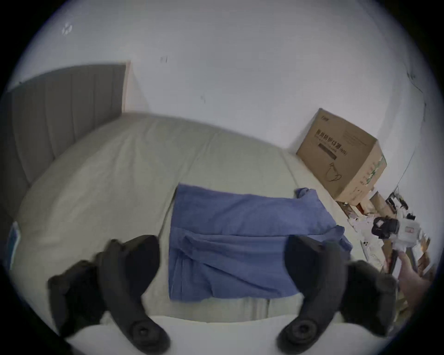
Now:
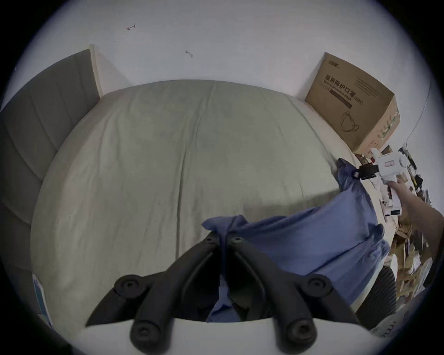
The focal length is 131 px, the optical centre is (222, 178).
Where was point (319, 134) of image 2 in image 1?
[307, 185]
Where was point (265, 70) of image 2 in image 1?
[265, 124]
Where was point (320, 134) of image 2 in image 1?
[308, 184]
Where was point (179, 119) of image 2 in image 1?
[197, 163]
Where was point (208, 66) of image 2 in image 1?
[218, 113]
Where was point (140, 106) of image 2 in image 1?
[159, 140]
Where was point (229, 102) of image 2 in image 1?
[235, 153]
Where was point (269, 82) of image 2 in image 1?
[267, 135]
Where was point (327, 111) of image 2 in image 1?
[315, 163]
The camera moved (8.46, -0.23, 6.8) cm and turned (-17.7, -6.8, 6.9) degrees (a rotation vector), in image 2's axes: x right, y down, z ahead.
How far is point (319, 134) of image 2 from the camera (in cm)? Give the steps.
Same point in image 1: (307, 185)
Lens distortion: too large to triangulate
Estimated depth ≈ 51.5 cm
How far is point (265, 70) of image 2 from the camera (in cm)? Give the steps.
Same point in image 1: (265, 124)
Lens distortion: too large to triangulate
Estimated depth ≈ 68.1 cm
